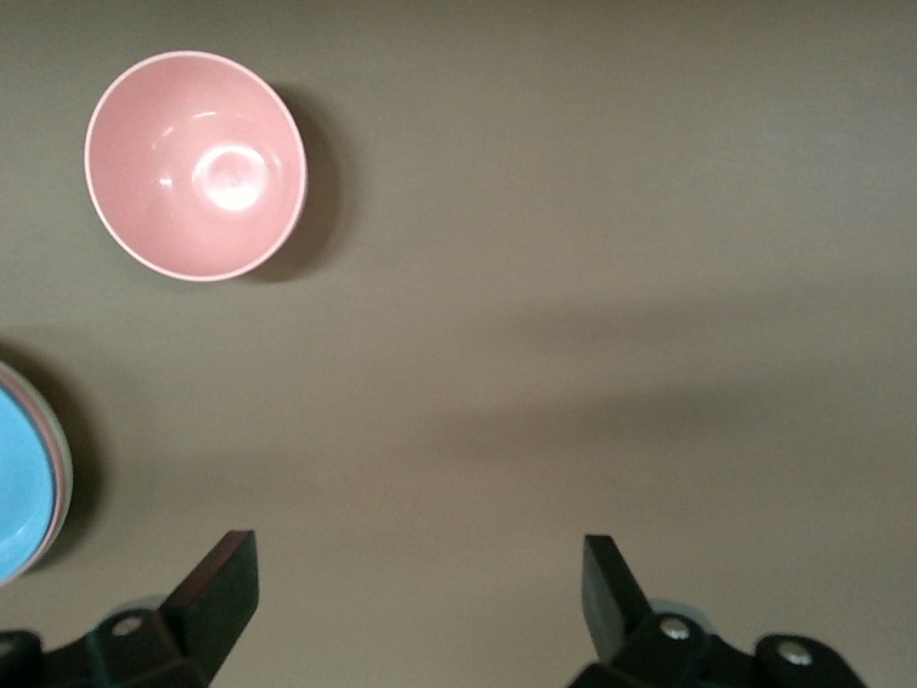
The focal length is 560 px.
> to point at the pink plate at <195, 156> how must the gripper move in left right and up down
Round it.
left by 7 inches, up by 6 inches
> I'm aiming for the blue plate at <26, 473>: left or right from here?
left
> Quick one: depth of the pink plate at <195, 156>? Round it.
15 inches
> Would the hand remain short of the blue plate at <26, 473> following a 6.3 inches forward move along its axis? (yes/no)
yes
